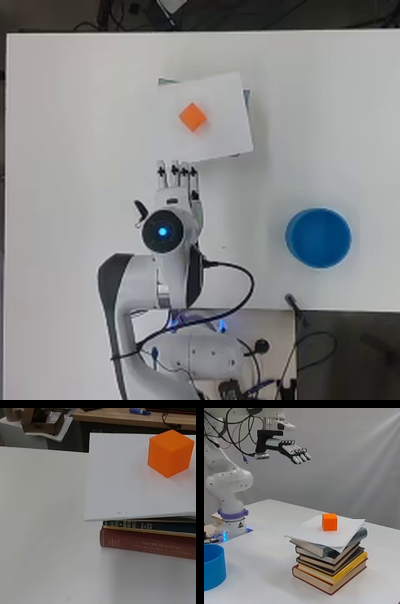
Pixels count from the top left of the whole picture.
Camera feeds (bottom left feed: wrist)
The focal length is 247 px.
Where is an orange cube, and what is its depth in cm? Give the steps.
Pixel: (170, 453)
Edge pixels: (164, 476), (174, 430)
Size in pixels = √((174 − 164)² + (476 − 430)²) = 47 px
Actual size ≈ 7.6 cm
Distance from the camera = focal length × actual size ÷ size in pixels = 247 × 7.6 ÷ 47 = 39.9 cm
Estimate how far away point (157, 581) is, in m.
0.448
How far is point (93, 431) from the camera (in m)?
1.270
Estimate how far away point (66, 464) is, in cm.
69.9
